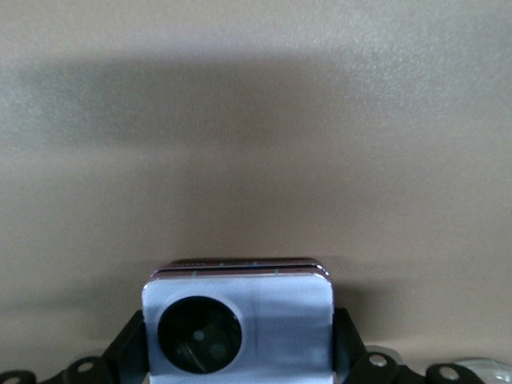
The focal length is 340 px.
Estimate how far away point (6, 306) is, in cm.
15.6
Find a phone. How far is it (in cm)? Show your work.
Pixel: (240, 327)
Endpoints: (146, 331), (332, 331)
Apparent size = 332 - 146 = 186 px
Real size ~ 7.2 cm
Depth = focal length * real size / apparent size = 340 * 7.2 / 186 = 13.2 cm
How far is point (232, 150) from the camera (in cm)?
13.2
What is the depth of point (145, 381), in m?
0.158
